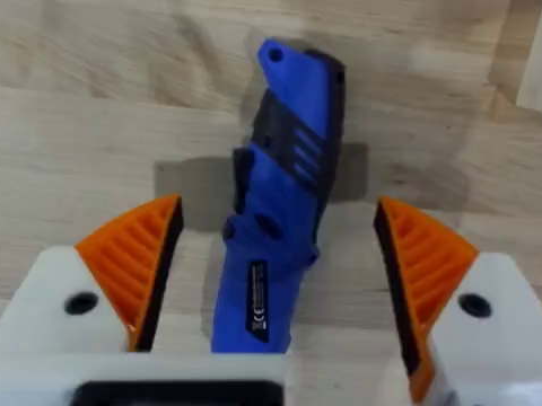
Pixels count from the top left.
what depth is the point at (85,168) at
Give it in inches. ~9.6 inches
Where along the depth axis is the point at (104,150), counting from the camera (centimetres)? ~24.1 centimetres
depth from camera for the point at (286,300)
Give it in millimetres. ~230 millimetres
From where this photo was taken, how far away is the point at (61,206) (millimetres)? ~250 millimetres
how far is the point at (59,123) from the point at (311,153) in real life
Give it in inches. ~5.7 inches
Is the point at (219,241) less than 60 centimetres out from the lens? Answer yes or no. yes
